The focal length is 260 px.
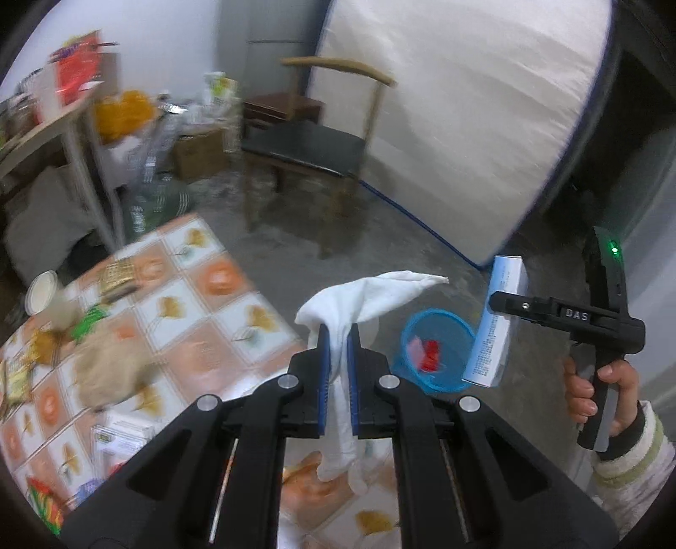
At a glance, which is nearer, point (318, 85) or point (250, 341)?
point (250, 341)

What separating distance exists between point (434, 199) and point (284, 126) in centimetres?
78.4

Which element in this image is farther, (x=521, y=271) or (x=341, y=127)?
(x=341, y=127)

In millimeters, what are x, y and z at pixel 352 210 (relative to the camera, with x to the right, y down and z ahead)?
(66, -300, 1307)

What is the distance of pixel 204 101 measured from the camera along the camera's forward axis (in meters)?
1.431

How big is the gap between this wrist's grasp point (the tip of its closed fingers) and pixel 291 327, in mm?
765

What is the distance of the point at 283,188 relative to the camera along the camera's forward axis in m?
1.318

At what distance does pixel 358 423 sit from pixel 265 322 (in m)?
0.300

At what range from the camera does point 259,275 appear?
0.967 metres

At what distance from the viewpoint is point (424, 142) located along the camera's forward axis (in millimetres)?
1086

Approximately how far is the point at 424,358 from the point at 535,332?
74.0 centimetres

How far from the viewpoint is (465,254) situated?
1224mm

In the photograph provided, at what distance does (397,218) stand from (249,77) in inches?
49.45

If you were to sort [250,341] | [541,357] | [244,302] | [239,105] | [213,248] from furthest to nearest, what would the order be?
[239,105], [541,357], [213,248], [244,302], [250,341]

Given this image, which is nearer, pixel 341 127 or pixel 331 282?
pixel 331 282

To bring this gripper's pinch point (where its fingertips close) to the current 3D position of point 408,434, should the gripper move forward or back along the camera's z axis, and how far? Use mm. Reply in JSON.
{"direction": "back", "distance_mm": 76}

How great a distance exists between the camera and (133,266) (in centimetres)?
34.4

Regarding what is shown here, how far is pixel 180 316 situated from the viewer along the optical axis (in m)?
0.316

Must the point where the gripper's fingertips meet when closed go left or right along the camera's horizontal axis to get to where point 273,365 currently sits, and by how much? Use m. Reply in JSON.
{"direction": "left", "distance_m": 0.082}

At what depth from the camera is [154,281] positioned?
34.0cm

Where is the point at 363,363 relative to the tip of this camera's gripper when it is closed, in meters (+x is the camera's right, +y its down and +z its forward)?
(0.009, 0.000, -0.039)

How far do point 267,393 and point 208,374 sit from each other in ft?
0.867

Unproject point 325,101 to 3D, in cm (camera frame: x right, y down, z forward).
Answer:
(-8.4, -102.9, 135.7)

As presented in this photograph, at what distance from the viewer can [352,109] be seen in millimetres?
1262

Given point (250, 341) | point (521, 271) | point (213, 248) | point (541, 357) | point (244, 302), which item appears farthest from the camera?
point (541, 357)

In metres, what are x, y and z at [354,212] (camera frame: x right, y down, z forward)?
(0.075, -0.290, 1.304)

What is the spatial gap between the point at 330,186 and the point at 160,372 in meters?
1.310
